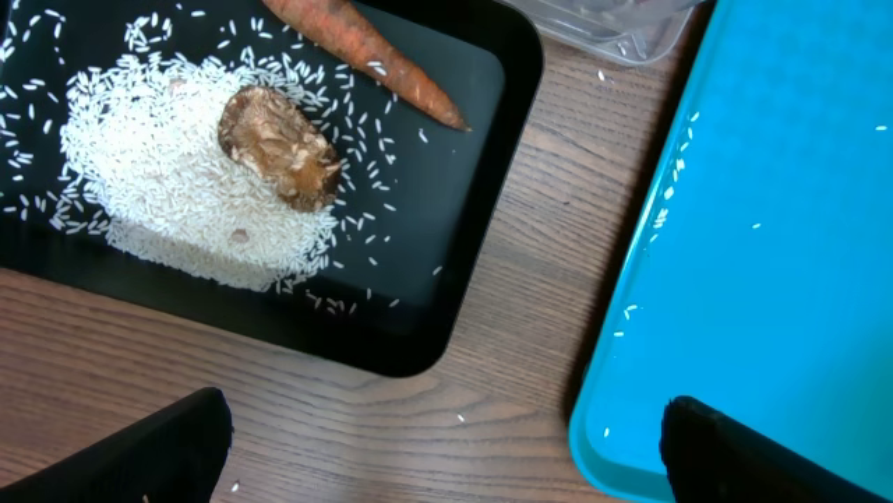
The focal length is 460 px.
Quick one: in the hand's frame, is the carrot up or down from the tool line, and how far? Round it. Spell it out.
Up eight centimetres.
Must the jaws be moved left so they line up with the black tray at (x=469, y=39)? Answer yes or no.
No.
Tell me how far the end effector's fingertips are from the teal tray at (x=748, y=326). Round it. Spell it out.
Twenty-seven centimetres.
